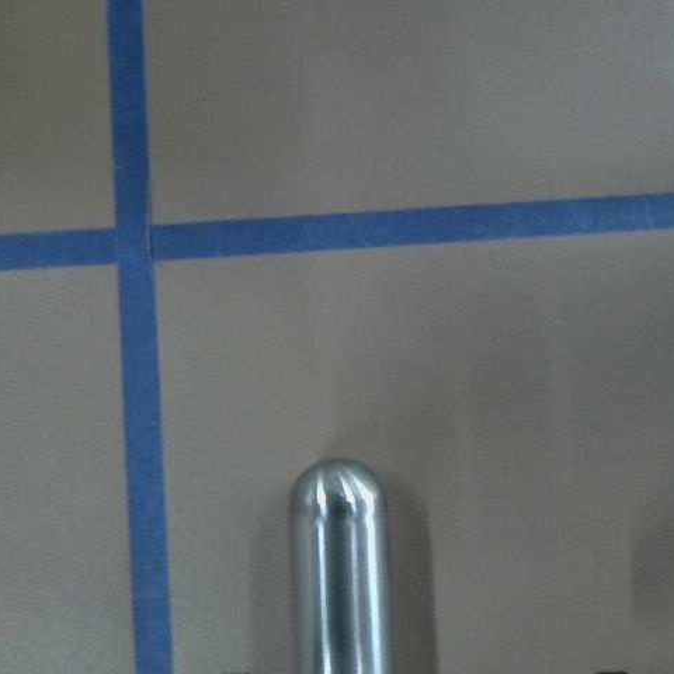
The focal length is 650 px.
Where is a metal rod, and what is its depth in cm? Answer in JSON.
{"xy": [340, 560], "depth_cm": 16.2}
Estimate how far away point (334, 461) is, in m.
0.168
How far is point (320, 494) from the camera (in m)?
0.164
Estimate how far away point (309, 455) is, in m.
0.173
